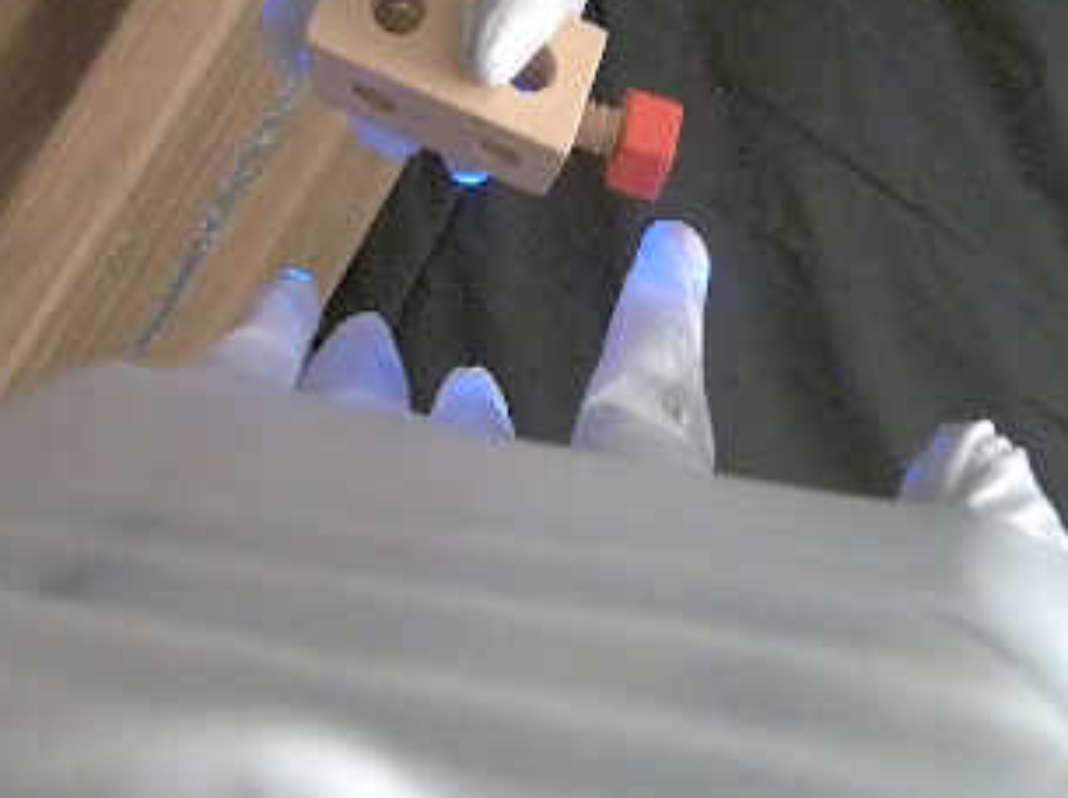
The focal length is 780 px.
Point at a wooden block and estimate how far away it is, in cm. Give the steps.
Location: (390, 78)
Edge pixels: (319, 0), (579, 122)
Apparent span = √((579 - 319)² + (122 - 0)²) = 287 px
True span ≈ 6.5 cm
Depth = focal length × true span / apparent span = 780 × 6.5 / 287 = 17.7 cm
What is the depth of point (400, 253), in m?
0.640
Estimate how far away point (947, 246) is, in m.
0.688
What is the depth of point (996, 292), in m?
0.688
